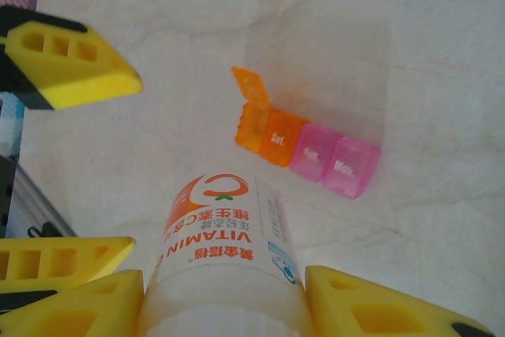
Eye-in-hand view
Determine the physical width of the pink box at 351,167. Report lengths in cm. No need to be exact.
3 centimeters

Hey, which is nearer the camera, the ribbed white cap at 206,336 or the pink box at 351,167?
the ribbed white cap

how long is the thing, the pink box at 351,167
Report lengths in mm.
40 millimeters

